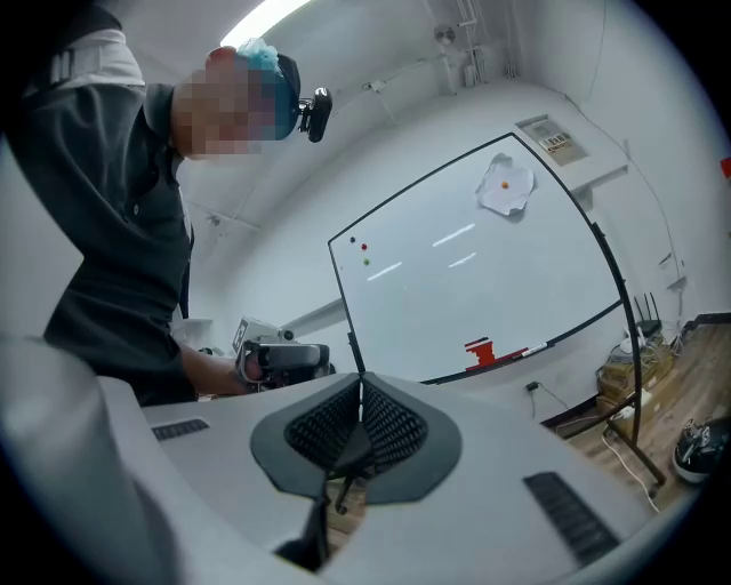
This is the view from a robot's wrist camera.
what is distance of point column 256, row 145 to the camera
Reply in plain English.

50.7 inches.

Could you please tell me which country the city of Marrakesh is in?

Morocco

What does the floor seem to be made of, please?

Wood or wood-look planks

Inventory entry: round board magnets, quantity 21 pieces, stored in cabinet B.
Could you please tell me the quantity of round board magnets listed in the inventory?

The inventory lists 21 pieces.

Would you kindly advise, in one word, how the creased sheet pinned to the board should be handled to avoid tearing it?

Gently

Along the viewing direction, how far away is the whiteboard seen at column 480, row 269? Reply in plain English.

24.5 inches or so.

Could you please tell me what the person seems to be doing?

Handling a device by hand

what is distance between point column 448, row 187 and the whiteboard seen at column 480, row 269
Reply in plain English.

The distance is about 16.4 inches.

